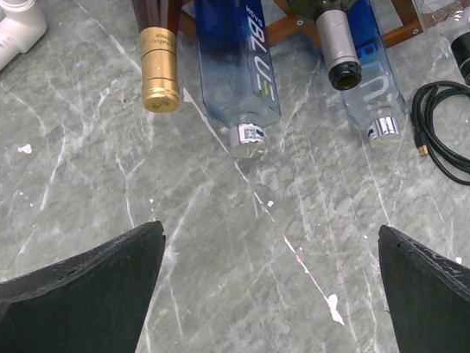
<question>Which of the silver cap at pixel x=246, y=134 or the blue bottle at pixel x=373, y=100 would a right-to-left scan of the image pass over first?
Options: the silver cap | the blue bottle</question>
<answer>the blue bottle</answer>
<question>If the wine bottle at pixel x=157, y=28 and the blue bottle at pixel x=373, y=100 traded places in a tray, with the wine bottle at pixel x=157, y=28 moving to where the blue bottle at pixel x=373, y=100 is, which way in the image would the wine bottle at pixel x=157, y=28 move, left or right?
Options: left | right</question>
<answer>right</answer>
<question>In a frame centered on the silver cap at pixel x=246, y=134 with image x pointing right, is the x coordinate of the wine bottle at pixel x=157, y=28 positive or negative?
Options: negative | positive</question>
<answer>negative</answer>
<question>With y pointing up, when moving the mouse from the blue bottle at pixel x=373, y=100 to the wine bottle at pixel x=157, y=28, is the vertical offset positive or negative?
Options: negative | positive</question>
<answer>positive</answer>
